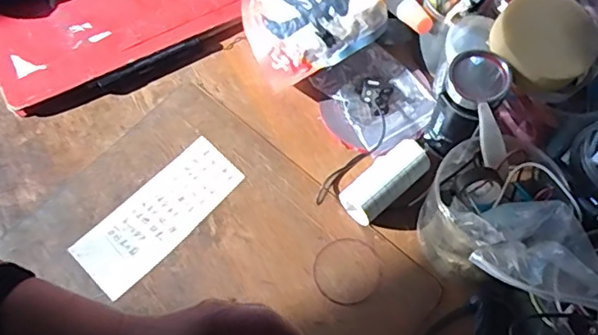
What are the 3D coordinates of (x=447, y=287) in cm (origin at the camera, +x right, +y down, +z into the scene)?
(15.8, 12.7, 58.1)

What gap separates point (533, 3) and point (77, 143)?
53.3cm

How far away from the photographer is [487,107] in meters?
0.503

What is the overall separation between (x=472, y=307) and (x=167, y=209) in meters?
0.349

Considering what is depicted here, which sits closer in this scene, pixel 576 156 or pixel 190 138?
pixel 576 156

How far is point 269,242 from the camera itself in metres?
0.611

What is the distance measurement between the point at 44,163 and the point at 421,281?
0.455 meters

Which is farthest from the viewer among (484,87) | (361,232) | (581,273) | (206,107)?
(206,107)

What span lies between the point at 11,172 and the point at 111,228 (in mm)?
144

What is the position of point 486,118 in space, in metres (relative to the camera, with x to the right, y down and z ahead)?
(0.175, -0.046, 0.509)

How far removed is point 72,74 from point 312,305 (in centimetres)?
41.0

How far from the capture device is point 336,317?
57.7cm

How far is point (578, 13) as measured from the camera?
52.2 centimetres

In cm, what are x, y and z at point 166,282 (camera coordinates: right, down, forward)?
(-14.2, 12.4, 59.5)

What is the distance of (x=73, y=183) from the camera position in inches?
25.43

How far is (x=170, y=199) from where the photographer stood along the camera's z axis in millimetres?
634

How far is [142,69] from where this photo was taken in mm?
696

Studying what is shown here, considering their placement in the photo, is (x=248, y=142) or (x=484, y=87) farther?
(x=248, y=142)

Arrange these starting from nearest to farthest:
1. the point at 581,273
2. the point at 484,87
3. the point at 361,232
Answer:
1. the point at 581,273
2. the point at 484,87
3. the point at 361,232

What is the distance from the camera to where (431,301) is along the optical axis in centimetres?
57.8

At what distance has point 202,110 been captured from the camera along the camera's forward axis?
68.2 cm

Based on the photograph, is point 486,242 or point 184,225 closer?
point 486,242

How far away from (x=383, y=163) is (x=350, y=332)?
186 mm
